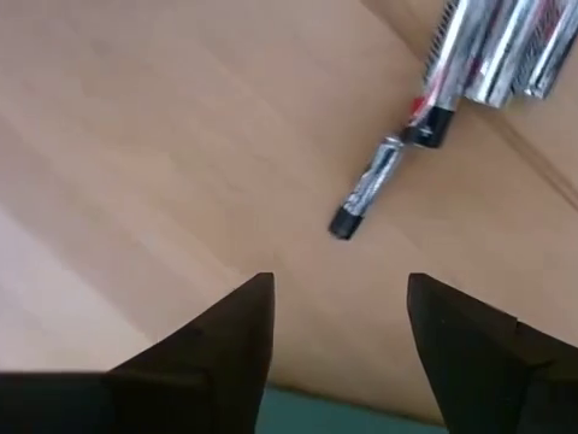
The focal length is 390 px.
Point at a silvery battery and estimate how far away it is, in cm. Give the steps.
Location: (517, 19)
Endpoints: (485, 40), (522, 55)
Size in pixels = √((522 − 485)² + (55 − 40)²) = 40 px
True size ≈ 1.1 cm
Depth = focal length × true size / size in pixels = 390 × 1.1 / 40 = 10.7 cm
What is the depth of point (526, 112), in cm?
12.6
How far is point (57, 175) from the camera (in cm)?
18.8
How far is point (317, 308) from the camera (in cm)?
17.4
